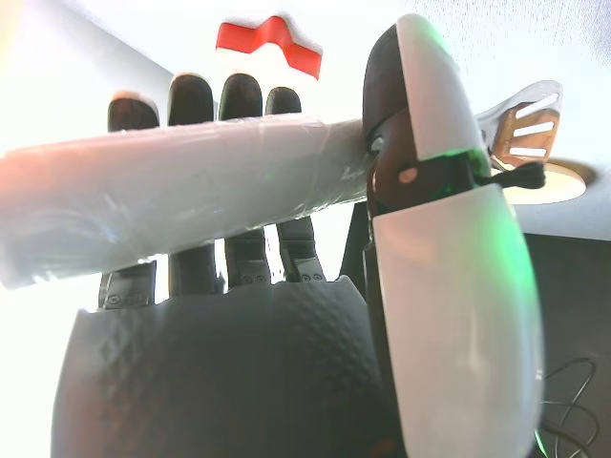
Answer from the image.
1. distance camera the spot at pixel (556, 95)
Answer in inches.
~7.1 in.
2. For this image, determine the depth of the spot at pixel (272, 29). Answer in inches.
~6.2 in.
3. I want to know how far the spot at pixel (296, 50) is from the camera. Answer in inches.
~6.8 in.
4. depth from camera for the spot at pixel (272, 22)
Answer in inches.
~6.2 in.
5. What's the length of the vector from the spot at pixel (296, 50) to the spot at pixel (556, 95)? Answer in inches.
~6.4 in.
